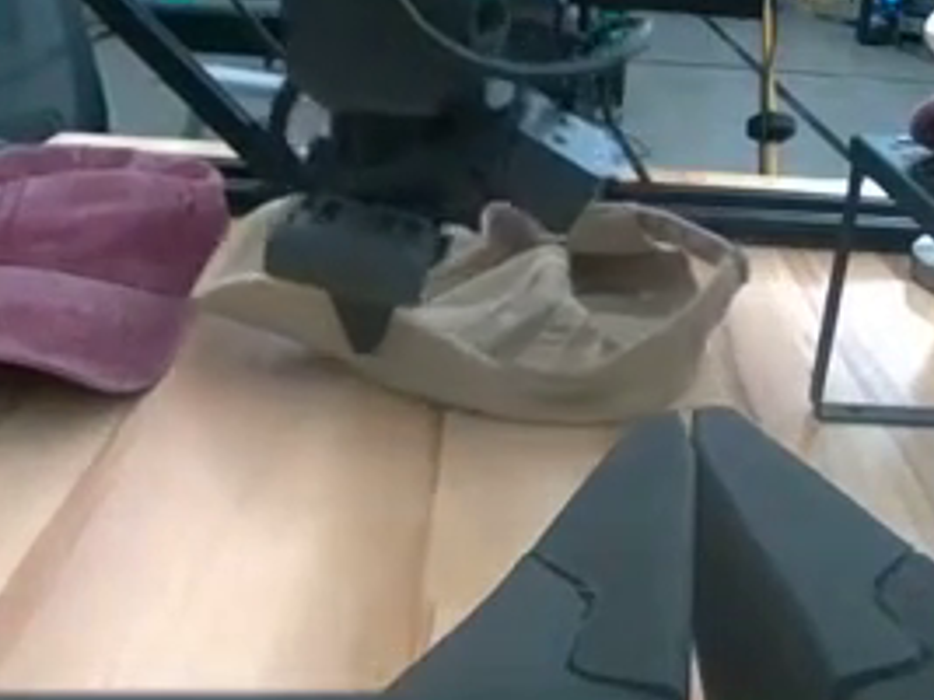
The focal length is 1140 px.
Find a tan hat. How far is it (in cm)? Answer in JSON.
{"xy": [561, 327], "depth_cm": 53.2}
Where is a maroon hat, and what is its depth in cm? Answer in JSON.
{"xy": [40, 243], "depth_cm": 52.8}
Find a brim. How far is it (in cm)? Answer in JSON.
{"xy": [54, 323], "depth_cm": 49.0}
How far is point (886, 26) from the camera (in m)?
4.724
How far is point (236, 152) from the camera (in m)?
0.741
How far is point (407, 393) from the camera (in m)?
0.529
